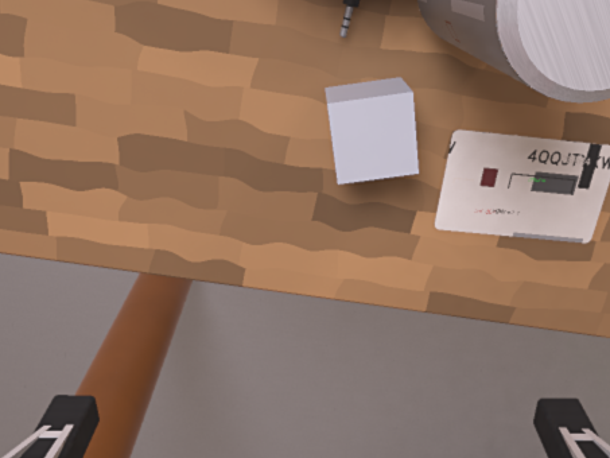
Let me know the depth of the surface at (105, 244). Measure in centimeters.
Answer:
32.7cm.
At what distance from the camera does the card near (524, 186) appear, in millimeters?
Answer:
313mm.
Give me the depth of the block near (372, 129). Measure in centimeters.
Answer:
26.5cm.
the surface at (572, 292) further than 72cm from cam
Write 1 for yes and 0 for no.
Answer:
0
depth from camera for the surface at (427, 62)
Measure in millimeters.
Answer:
289mm.
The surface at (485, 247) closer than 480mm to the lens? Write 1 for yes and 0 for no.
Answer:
1
